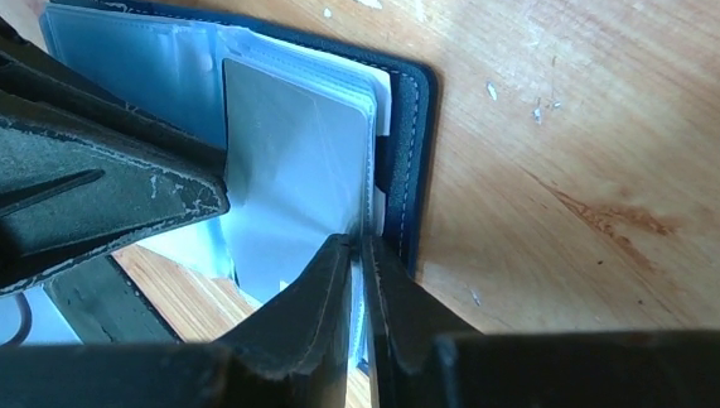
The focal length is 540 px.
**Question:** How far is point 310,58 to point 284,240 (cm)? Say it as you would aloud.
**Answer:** six centimetres

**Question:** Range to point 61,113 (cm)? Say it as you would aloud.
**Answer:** fifteen centimetres

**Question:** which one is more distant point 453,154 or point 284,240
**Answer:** point 284,240

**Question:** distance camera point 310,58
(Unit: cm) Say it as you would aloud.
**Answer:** fourteen centimetres

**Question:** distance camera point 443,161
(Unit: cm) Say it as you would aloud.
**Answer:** thirteen centimetres

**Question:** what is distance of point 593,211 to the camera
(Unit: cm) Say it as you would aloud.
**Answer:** eleven centimetres

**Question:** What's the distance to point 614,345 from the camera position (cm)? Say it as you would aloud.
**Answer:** three centimetres

